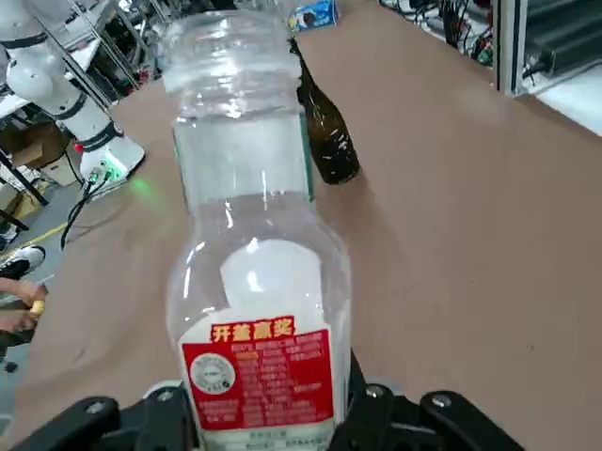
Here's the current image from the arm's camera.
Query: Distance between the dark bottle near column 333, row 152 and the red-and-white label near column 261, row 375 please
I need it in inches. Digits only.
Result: 24.9
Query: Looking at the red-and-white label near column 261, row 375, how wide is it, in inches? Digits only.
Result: 1.6
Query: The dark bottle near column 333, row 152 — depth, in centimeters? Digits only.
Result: 70.2
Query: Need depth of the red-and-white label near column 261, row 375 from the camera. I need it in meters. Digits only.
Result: 0.101
